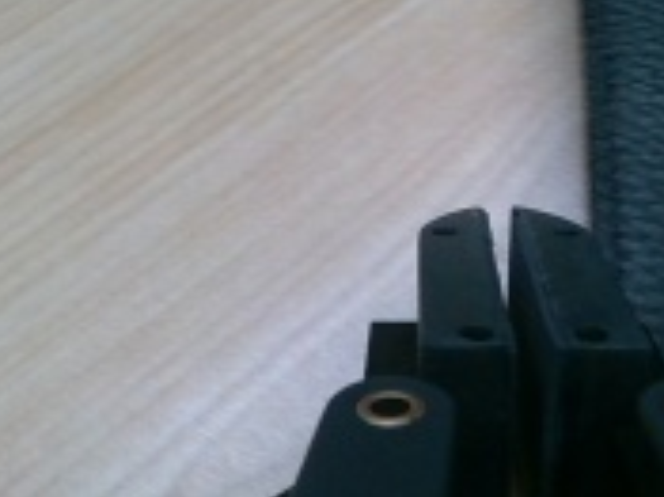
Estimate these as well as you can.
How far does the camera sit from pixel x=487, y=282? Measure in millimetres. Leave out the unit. 84
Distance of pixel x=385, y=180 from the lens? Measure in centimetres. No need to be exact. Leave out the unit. 13
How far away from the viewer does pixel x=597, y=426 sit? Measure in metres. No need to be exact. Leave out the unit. 0.07
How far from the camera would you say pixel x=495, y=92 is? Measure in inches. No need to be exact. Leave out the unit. 5
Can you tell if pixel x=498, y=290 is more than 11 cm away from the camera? No.
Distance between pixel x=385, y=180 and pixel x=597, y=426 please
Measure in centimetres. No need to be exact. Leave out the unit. 7
